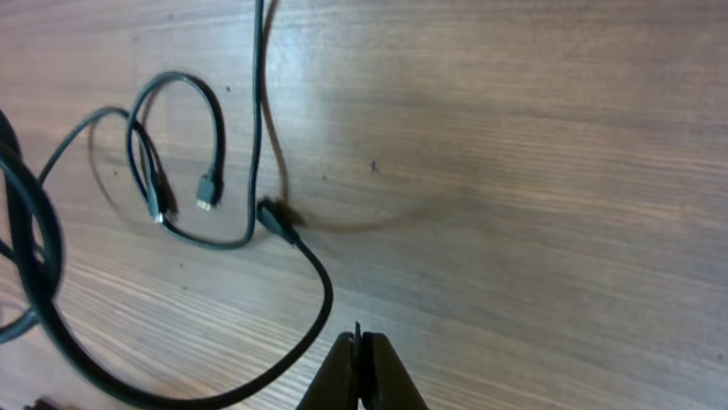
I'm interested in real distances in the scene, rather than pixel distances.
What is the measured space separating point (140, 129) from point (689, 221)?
1.316 ft

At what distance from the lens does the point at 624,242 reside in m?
0.216

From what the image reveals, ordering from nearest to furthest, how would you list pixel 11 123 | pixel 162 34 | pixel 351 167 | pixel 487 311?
pixel 487 311 < pixel 351 167 < pixel 162 34 < pixel 11 123

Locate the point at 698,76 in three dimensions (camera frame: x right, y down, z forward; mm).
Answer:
(161, -62, 191)

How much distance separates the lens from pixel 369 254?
28.2 cm

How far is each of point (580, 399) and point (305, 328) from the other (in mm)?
194

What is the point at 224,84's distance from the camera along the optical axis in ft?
1.012

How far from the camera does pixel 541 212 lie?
231 millimetres

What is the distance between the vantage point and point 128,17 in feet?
1.108

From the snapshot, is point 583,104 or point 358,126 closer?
point 583,104

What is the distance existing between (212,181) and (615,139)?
27.9 centimetres

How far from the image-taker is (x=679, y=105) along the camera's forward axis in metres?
0.196

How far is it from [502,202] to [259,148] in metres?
0.179

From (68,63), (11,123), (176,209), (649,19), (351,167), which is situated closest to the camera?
(649,19)

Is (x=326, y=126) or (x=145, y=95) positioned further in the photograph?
(x=145, y=95)

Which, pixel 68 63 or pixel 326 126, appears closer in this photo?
pixel 326 126

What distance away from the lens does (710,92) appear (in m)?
0.191

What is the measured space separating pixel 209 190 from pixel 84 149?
0.171 meters

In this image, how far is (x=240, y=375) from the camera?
0.357 meters

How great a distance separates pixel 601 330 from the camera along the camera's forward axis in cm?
22.9

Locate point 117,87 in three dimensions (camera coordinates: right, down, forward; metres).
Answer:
(-0.223, -0.106, 0.358)

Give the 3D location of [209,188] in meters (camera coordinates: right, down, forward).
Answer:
(-0.125, -0.013, 0.324)
